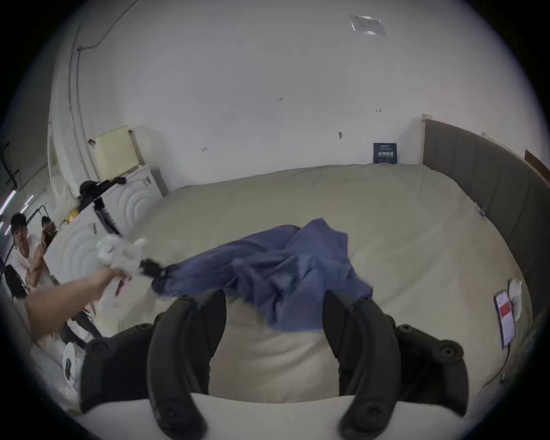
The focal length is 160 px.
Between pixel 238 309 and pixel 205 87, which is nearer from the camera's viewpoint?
pixel 238 309

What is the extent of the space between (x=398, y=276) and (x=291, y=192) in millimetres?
556

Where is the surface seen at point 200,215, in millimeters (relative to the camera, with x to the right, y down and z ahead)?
(-363, -26, 744)

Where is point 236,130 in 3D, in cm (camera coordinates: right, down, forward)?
(-26.6, -61.7, 98.4)

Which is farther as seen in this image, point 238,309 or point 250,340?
point 238,309

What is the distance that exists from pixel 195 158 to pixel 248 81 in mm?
725

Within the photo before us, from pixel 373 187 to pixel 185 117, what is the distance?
133.8cm

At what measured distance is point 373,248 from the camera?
14.82 inches

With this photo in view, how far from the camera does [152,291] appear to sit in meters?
0.401

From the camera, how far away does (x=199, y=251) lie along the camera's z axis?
0.516 meters

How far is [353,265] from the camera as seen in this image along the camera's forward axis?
1.167ft

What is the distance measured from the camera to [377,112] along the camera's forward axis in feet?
2.369

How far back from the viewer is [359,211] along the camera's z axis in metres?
0.508

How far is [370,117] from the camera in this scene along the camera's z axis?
756 millimetres

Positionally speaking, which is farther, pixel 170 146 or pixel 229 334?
pixel 170 146

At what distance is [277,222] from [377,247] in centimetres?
33.0

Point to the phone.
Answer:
(504, 318)

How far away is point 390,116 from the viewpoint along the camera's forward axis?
0.708 metres
